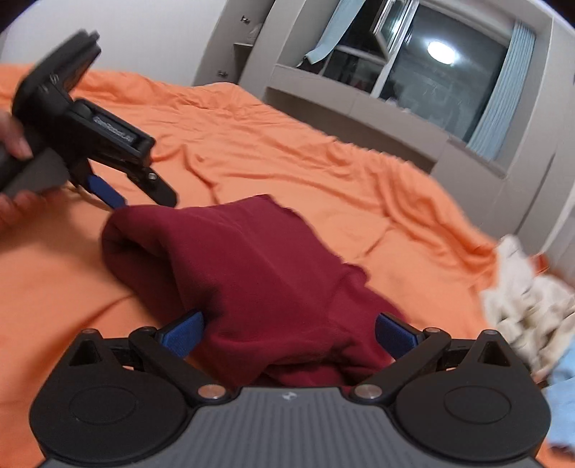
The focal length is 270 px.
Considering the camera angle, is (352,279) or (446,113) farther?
(446,113)

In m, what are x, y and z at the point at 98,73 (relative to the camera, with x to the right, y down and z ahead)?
(-0.708, -0.655, 0.619)

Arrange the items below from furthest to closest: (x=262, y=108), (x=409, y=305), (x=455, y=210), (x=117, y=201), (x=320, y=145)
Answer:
1. (x=262, y=108)
2. (x=320, y=145)
3. (x=455, y=210)
4. (x=409, y=305)
5. (x=117, y=201)

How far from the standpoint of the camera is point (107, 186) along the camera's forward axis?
0.240 metres

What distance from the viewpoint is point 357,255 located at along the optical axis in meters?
0.428

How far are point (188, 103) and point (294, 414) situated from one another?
4.192 feet

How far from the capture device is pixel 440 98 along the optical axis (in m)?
1.973

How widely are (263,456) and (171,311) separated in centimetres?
15.0

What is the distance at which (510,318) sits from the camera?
1.258 feet

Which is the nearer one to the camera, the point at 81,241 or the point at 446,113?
the point at 81,241

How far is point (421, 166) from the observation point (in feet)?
5.234

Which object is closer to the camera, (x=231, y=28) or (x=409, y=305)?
(x=409, y=305)

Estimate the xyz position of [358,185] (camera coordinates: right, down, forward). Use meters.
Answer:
(0.208, -0.204, 0.791)

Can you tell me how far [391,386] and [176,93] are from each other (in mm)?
1272

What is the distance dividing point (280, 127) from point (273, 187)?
61.8 cm

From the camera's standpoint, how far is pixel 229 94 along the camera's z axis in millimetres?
1213

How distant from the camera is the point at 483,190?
136.7 centimetres

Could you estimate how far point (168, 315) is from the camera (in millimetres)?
165

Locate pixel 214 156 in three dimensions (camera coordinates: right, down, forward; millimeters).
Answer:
(-184, -230, 599)

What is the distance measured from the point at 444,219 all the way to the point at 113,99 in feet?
3.900

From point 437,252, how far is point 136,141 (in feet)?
2.188

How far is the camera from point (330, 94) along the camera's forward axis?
161.2cm

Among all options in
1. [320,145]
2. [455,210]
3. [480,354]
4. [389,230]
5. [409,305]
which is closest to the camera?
[480,354]
